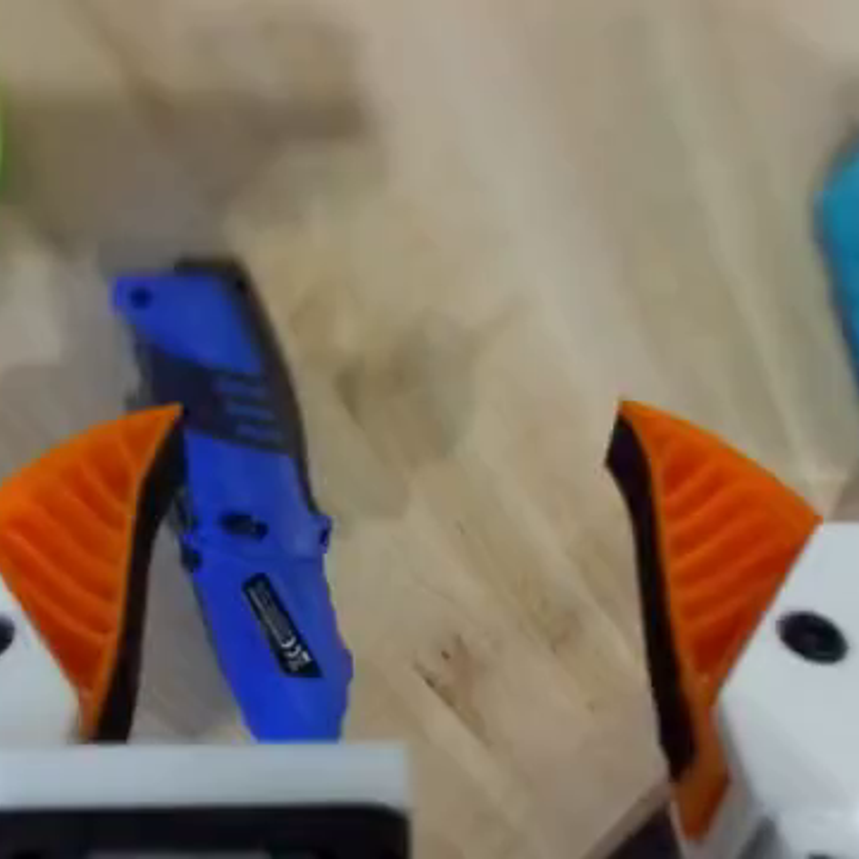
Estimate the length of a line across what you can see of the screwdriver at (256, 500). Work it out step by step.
True size ≈ 4.5 cm
Endpoints: (182, 520), (307, 487)
Apparent size = √((307 − 182)² + (520 − 487)²) = 129 px
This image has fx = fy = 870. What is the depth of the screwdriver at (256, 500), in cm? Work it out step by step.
Distance from the camera = focal length × true size ÷ apparent size = 870 × 4.5 ÷ 129 = 30.3 cm
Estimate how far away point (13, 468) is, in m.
0.30
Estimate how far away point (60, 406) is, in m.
0.30
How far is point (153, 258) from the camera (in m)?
0.30
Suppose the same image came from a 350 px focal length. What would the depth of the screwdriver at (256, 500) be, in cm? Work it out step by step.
Distance from the camera = focal length × true size ÷ apparent size = 350 × 4.5 ÷ 129 = 12.2 cm
